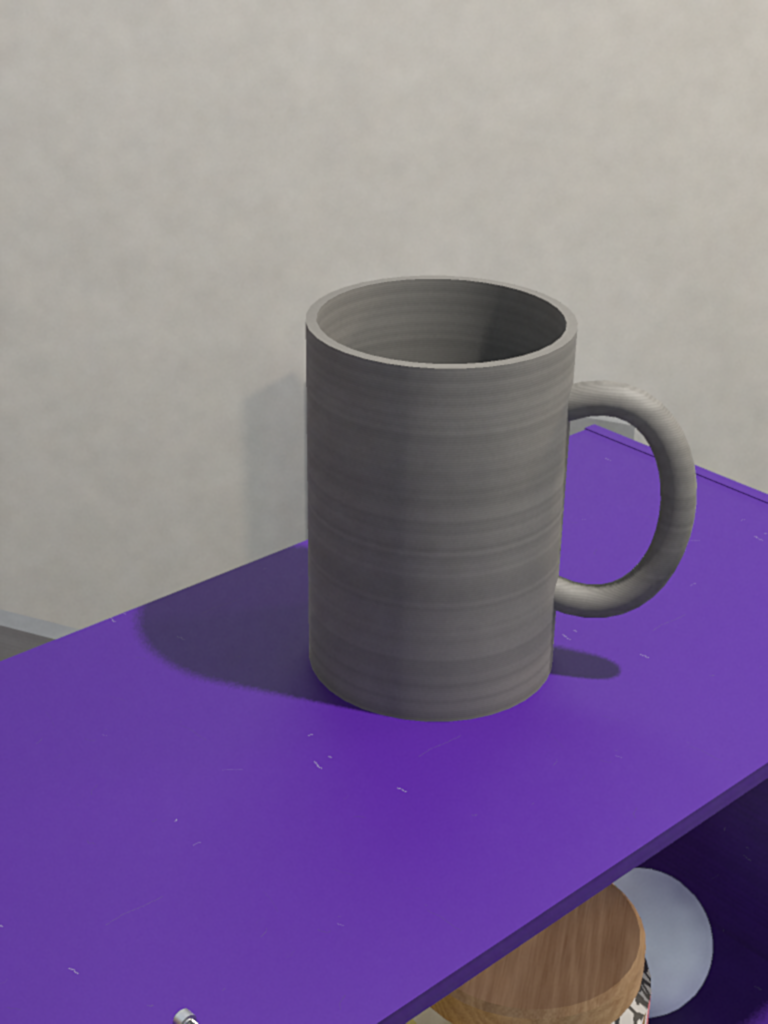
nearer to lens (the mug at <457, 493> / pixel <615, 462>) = the mug at <457, 493>
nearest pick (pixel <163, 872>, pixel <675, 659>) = pixel <163, 872>
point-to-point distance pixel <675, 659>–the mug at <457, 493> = 4 in
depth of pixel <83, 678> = 18 in
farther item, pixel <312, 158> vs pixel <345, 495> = pixel <312, 158>
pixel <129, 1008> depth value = 13 in
